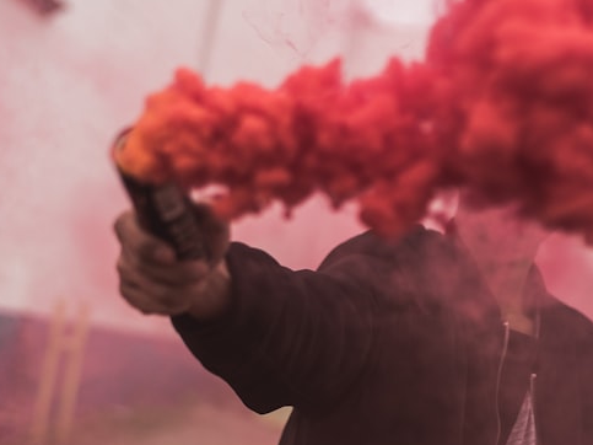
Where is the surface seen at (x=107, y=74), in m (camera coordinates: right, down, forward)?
(-1.70, -1.32, 6.28)

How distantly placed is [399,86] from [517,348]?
2.68 ft

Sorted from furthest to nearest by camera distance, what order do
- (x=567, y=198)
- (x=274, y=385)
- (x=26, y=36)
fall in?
(x=26, y=36)
(x=274, y=385)
(x=567, y=198)

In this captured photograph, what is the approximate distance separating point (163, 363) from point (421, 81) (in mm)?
7024

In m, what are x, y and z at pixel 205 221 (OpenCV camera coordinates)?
(-0.12, 0.00, 0.89)

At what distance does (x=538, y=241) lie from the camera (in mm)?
1365

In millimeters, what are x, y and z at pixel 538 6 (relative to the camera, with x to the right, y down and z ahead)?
(248, -220, 728)

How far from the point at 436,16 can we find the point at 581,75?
398 mm

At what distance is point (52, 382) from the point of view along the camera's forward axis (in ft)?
18.6

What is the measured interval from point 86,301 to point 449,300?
17.2 ft

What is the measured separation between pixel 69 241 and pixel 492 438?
508cm

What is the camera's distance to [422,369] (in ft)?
4.25

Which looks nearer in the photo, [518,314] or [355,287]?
[355,287]

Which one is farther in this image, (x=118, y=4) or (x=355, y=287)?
(x=118, y=4)

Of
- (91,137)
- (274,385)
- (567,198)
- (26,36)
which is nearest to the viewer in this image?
(567,198)

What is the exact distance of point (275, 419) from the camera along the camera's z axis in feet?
28.2

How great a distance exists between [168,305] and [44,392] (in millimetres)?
5175

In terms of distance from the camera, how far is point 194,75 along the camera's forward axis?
839 millimetres

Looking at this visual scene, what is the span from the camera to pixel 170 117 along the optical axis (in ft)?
2.66

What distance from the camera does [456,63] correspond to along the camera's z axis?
2.69 feet

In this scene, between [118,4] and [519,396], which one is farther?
[118,4]

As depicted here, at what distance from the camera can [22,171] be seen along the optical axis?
5277 mm

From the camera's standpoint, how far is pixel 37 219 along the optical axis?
5.46m
